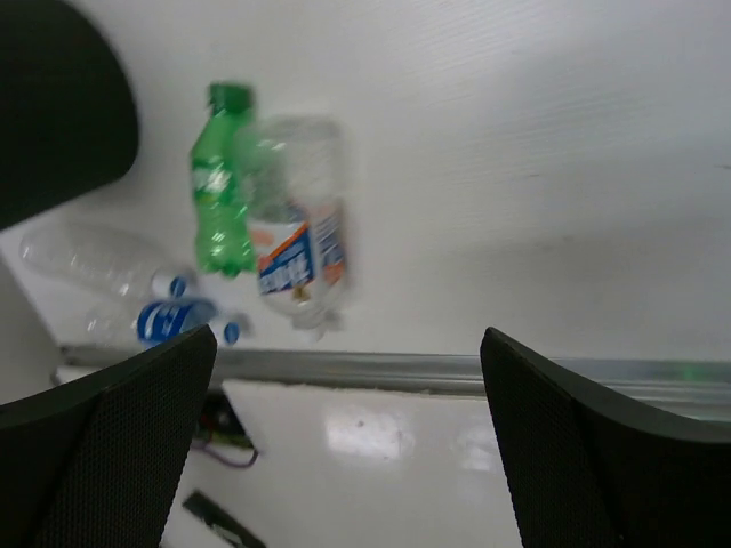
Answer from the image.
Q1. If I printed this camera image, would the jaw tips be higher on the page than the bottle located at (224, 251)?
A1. No.

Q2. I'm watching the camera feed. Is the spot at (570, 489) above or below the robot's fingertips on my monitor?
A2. Below.

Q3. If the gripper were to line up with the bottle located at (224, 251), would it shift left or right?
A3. Left.

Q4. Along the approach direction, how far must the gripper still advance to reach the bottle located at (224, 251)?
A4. About 7.3 inches.

